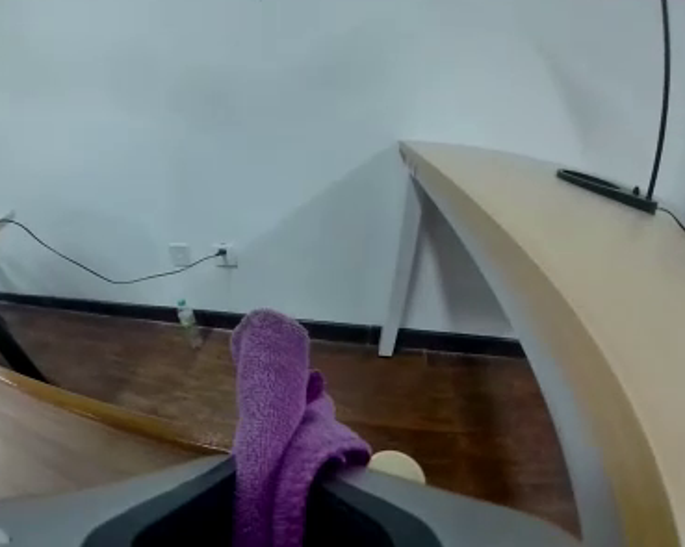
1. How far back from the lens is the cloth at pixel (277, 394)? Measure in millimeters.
87 millimetres
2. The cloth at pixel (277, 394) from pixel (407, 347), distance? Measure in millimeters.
1032 millimetres
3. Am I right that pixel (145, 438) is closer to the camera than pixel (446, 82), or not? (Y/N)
Y
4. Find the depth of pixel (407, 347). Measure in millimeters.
1054 millimetres
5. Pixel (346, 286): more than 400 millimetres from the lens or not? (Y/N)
Y
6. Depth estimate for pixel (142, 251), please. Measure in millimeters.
935 millimetres
